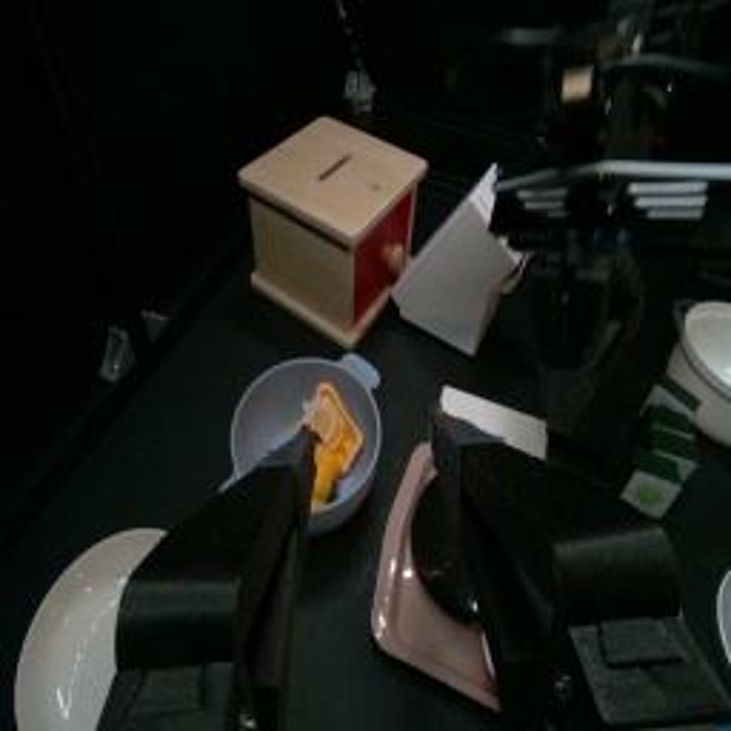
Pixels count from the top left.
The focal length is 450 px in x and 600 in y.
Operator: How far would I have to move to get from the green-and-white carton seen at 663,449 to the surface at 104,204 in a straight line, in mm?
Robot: 523 mm
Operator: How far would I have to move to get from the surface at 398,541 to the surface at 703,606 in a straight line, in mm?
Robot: 254 mm
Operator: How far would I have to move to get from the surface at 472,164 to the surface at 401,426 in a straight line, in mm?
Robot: 428 mm
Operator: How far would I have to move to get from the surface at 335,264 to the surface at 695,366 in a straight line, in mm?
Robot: 373 mm
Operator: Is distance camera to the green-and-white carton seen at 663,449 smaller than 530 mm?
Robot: Yes
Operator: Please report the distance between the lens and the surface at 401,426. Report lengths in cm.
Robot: 44.0 cm
